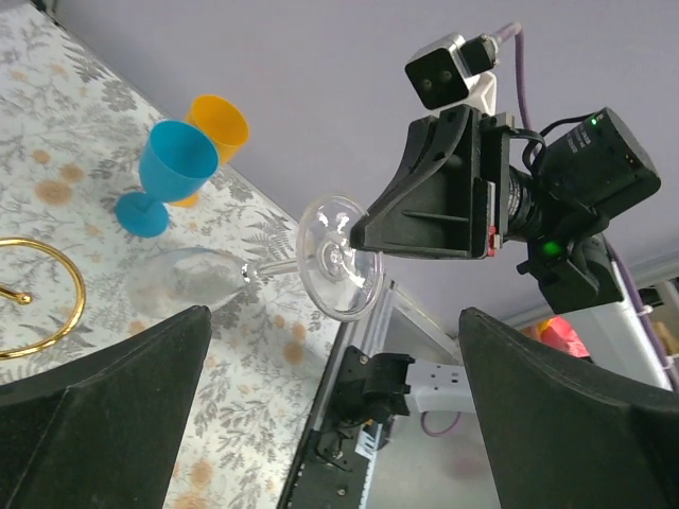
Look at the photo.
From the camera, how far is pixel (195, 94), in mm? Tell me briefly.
About 727 millimeters from the camera.
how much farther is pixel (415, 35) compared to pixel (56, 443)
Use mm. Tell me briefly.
It's 501 millimeters farther away.
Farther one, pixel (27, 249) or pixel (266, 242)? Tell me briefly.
Looks like pixel (266, 242).
